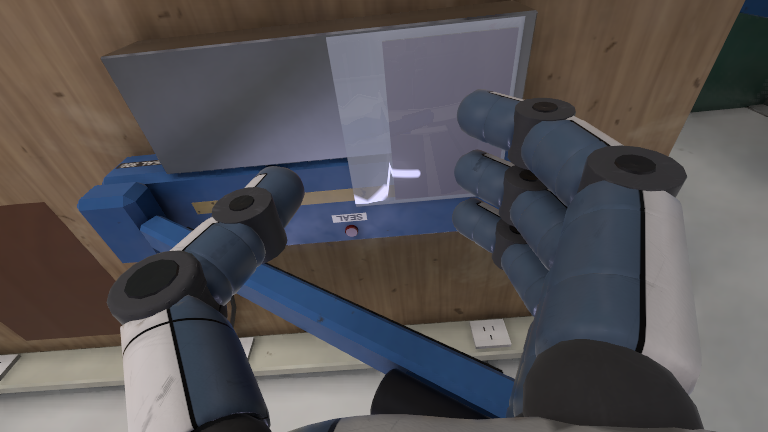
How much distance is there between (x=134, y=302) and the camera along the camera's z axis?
8.1 cm

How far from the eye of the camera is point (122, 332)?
0.079m

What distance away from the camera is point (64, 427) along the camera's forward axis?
23.56 inches

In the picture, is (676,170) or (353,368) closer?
(676,170)

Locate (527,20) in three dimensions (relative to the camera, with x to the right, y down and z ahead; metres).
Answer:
(0.115, -0.156, 0.273)

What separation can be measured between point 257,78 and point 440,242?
32.8 cm

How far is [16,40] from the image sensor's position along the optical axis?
326 mm

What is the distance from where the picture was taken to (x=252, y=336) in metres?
0.647

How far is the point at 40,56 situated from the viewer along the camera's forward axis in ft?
1.100

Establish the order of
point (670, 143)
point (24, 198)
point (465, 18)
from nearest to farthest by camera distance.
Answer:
point (465, 18) < point (670, 143) < point (24, 198)

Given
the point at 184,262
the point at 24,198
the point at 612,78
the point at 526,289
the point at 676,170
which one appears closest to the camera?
the point at 676,170

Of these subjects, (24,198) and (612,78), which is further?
(24,198)

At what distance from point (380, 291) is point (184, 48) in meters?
0.428

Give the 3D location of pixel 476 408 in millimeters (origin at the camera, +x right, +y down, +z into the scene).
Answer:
(51, 107, 190)

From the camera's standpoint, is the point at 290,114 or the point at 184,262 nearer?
the point at 184,262

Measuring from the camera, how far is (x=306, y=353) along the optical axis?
0.609 meters

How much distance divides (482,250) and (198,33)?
0.443 m

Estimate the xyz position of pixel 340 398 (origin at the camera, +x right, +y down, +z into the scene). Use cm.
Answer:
(-7.6, 31.8, 59.4)

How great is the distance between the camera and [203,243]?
0.097 meters

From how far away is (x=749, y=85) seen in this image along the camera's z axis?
1227 mm

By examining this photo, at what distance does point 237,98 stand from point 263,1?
9.3 cm

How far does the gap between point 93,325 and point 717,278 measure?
1228mm

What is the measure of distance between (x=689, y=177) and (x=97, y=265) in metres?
1.409
